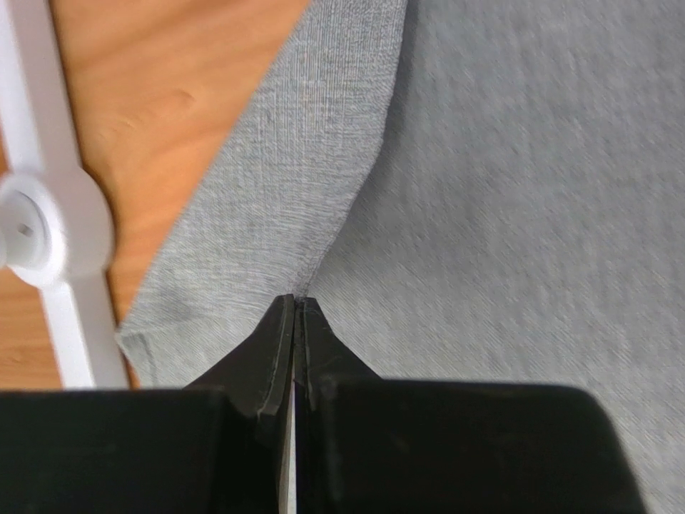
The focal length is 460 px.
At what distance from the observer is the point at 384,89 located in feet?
0.479

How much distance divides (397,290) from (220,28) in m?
0.118

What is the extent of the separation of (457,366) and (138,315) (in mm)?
138

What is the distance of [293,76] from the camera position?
0.152 meters

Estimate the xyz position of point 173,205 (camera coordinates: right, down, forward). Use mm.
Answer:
(-75, -23, 197)

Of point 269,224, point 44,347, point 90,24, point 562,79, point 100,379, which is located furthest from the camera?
point 44,347

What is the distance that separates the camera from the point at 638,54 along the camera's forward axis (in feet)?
0.428

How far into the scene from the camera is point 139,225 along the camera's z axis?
0.673ft

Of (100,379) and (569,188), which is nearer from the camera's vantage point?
(569,188)

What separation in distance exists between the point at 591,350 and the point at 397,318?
0.060m

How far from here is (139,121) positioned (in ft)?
0.630

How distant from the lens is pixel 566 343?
15.3 cm

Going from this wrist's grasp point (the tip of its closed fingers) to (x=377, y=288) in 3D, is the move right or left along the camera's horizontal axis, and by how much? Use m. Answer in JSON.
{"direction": "right", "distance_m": 0.029}

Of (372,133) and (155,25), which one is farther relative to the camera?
(155,25)

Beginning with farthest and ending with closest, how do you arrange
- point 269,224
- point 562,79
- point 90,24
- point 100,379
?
point 100,379, point 90,24, point 269,224, point 562,79

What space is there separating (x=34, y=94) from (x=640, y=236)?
0.235m

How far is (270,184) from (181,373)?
0.099 metres

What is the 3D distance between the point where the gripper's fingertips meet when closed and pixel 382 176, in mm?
53

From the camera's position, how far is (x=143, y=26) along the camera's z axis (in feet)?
0.591

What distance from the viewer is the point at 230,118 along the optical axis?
0.578 feet

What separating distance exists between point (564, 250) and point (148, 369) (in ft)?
0.606

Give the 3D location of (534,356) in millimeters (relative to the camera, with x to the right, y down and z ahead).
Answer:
(62, 32, 157)

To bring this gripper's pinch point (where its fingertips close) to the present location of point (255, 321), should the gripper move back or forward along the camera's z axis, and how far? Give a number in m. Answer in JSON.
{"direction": "forward", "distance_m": 0.031}

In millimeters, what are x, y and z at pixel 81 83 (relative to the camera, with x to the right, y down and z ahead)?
(-119, -79, 198)

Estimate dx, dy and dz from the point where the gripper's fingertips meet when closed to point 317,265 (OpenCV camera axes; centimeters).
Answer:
(0.7, -1.3, 2.2)

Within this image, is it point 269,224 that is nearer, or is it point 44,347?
point 269,224

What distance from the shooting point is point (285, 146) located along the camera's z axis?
15.9 centimetres
